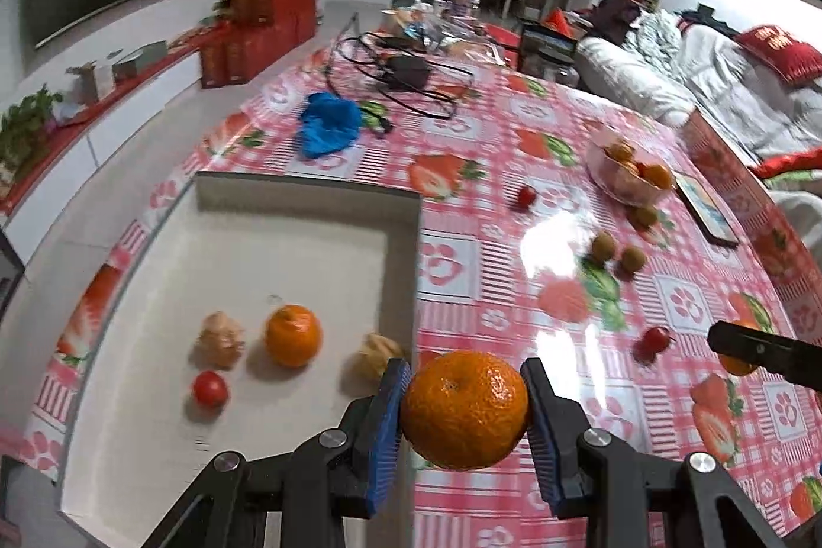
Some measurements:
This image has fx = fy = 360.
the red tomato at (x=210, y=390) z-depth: 15.6 centimetres.
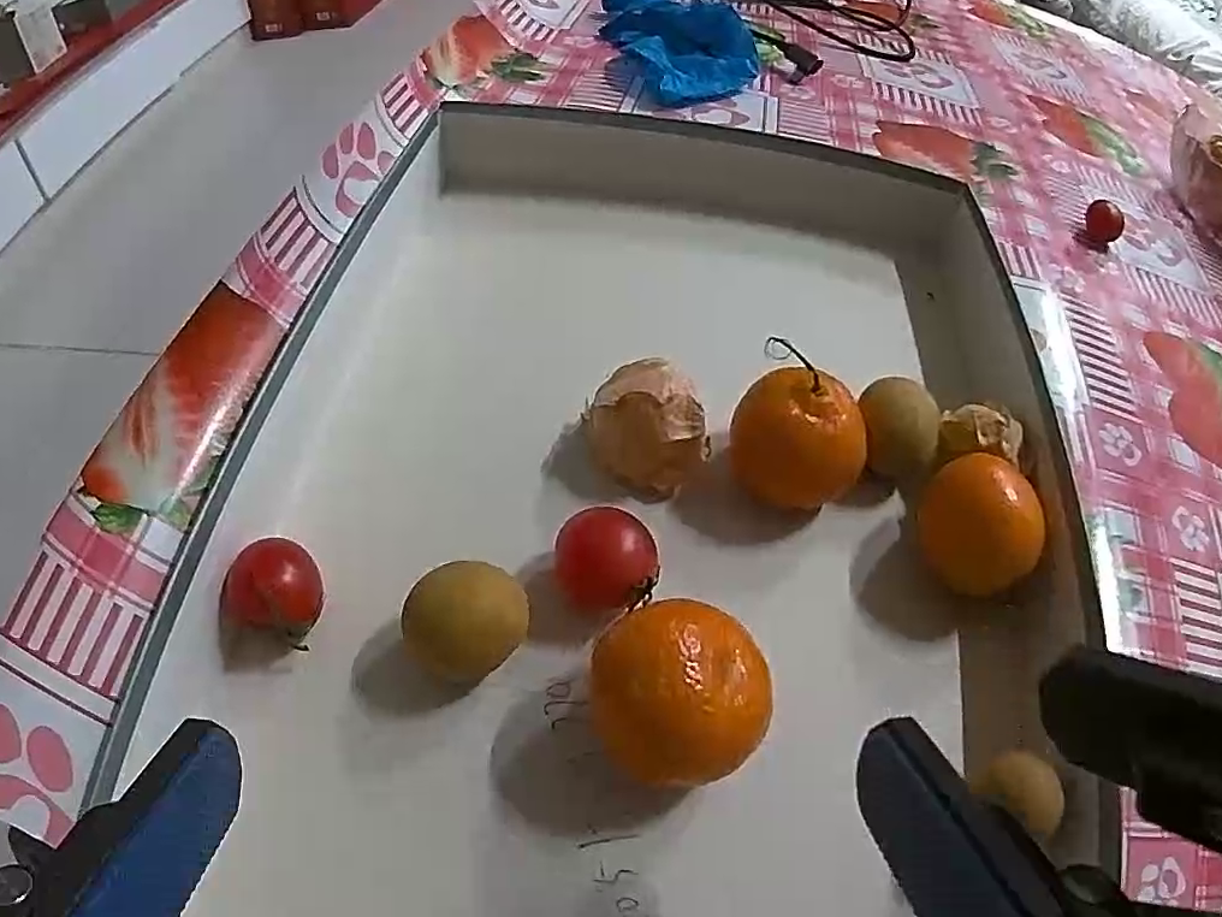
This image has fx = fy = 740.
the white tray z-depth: 14.1 centimetres.
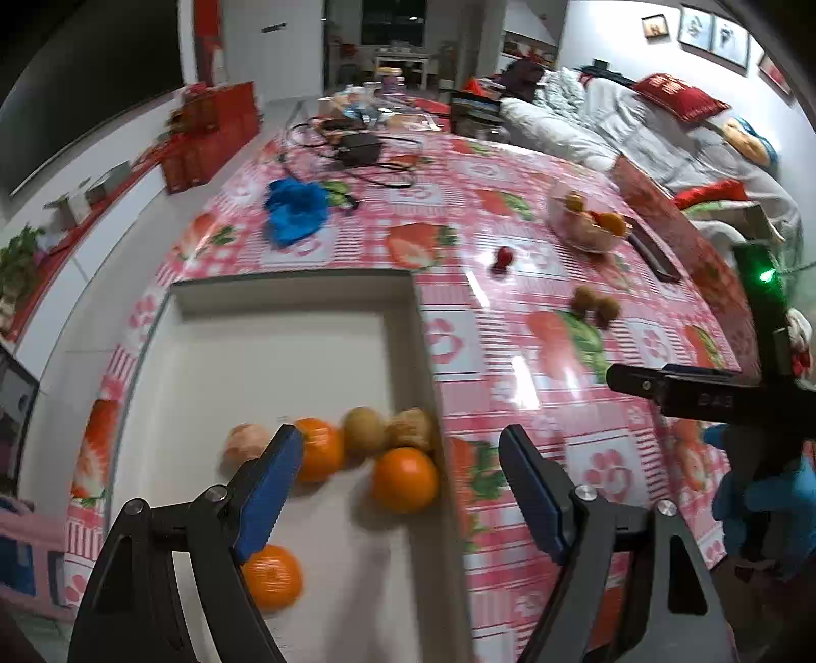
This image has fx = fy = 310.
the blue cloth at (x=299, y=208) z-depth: 32.2 centimetres.
